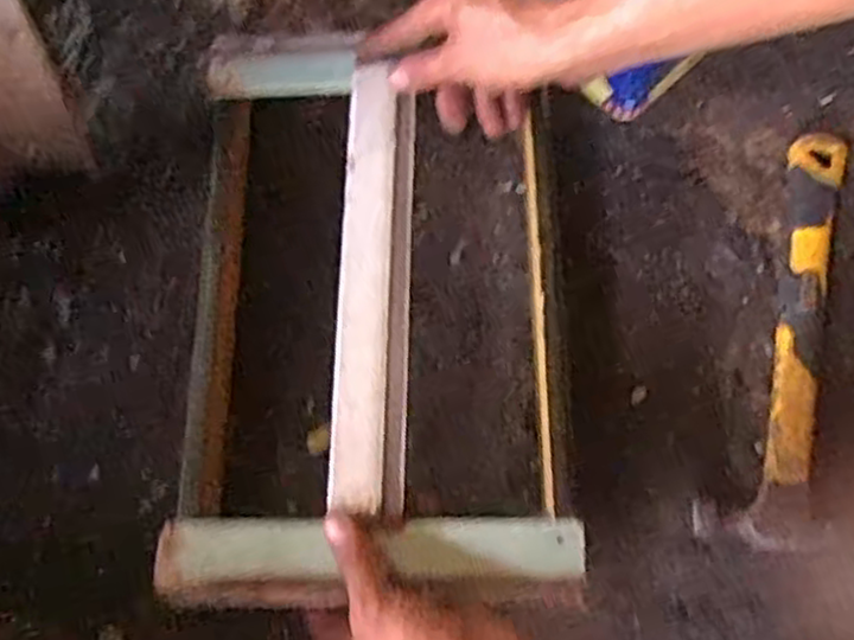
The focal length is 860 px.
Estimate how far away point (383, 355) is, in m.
0.52
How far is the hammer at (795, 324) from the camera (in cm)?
55.5
